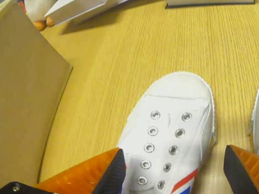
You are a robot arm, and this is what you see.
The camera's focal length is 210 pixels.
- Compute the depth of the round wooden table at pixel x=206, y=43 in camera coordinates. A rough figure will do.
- Maybe 26 cm.
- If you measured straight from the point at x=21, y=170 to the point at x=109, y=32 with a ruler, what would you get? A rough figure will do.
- About 31 cm, straight-line.
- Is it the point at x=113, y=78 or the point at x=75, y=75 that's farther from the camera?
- It would be the point at x=75, y=75.
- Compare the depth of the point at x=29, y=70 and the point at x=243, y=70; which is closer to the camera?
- That's the point at x=243, y=70.
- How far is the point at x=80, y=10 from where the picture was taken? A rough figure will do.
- The camera is 36 cm from the point at x=80, y=10.
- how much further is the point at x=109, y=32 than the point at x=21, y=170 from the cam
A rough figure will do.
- 14 cm.
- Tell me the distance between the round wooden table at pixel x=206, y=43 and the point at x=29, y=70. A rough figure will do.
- Somewhere around 25 cm.
